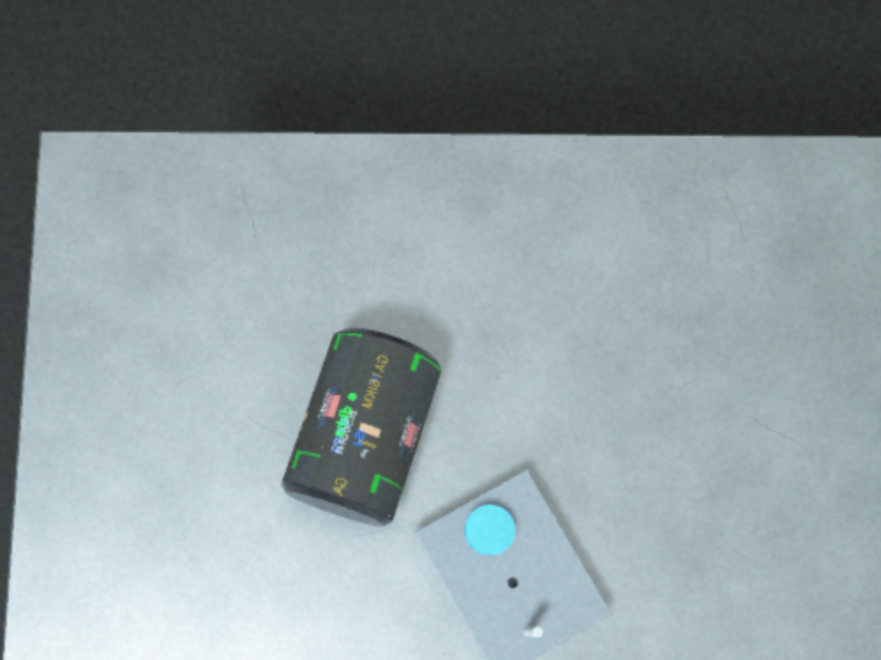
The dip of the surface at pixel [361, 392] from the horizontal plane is 10°.
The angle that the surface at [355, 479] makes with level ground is 12°.
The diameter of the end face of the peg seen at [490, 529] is 3 cm.
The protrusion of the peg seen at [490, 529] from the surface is 1 cm.
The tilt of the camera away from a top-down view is 16°.
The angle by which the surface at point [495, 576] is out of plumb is 90°.
